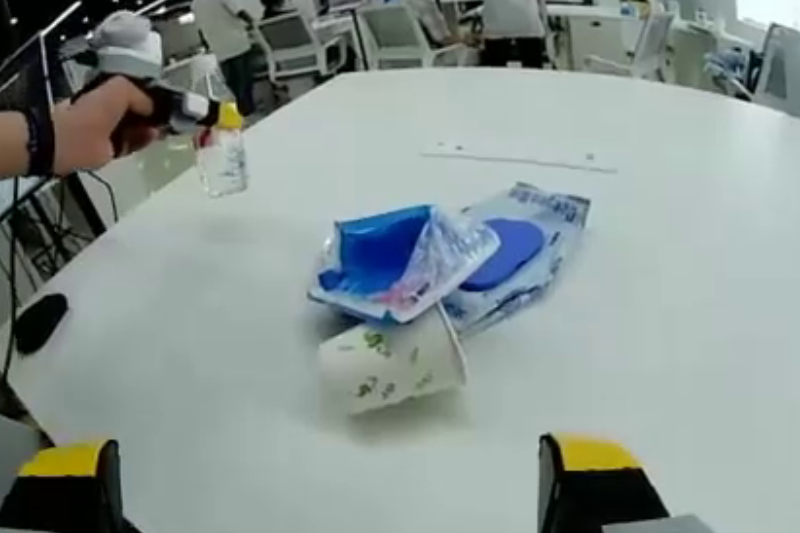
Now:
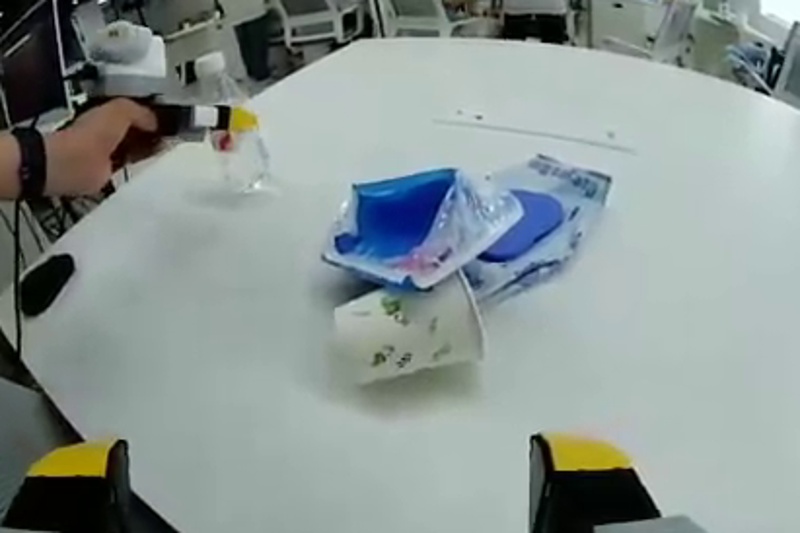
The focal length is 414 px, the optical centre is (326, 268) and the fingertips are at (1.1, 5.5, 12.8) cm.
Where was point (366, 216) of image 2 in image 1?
[349, 253]
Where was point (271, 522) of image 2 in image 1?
out of view
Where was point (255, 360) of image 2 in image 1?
[247, 394]
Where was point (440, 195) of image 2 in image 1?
[417, 231]
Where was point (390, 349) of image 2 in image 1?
[374, 380]
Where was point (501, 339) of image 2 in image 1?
[484, 365]
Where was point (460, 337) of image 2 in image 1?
[441, 366]
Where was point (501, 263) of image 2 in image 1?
[481, 292]
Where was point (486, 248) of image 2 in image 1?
[464, 279]
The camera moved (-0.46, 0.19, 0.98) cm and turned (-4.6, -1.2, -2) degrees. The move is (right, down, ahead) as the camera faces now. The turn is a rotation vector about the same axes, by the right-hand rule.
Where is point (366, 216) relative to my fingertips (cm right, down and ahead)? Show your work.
Match in image 1: (349, 253)
Lens distortion: small
Corrected for the turn = (349, 253) rotated by (4.6, 1.2, 2) degrees = (359, 220)
Shift in x = 359 - 366 = -7 px, too small to triangulate
Estimated depth: about 31.1 cm
Right of the camera = (x - centre x) * depth / focal length = (366 - 326) * 31.1 / 414 = 3.0 cm
Down from the camera = (y - centre y) * depth / focal length = (216 - 268) * 31.1 / 414 = -3.9 cm
From the fingertips = (right, down, depth) - fingertips = (3.0, -3.9, 31.1) - (1.1, 5.5, 12.8) = (1.9, -9.4, 18.3) cm
Between the fingers? no
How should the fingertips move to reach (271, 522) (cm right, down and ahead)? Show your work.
Match in image 1: out of view, so can't triangulate
Estimated depth: about 20.3 cm
Right of the camera: about -3.1 cm
Down from the camera: about 14.5 cm
From the fingertips = (right, down, depth) - fingertips = (-3.1, 14.5, 20.3) - (1.1, 5.5, 12.8) = (-4.2, 9.0, 7.5) cm
Between the fingers? no
